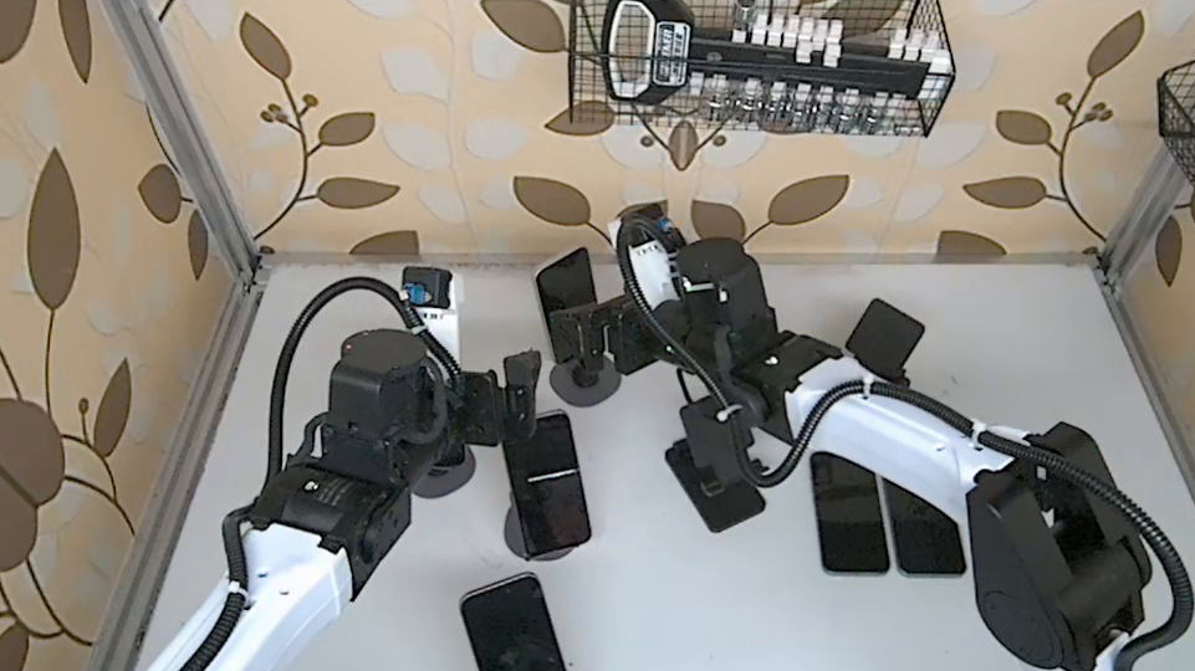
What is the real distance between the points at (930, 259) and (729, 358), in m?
0.635
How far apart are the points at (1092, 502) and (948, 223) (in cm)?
73.4
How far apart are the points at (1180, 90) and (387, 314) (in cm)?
76.5
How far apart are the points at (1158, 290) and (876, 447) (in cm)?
78.2
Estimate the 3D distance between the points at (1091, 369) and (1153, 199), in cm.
24.3
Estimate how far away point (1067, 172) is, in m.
1.161
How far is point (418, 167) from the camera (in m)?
1.158
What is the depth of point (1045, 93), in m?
1.067
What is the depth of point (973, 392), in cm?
109.3
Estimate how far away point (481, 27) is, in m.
1.008
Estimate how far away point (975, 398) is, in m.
1.091
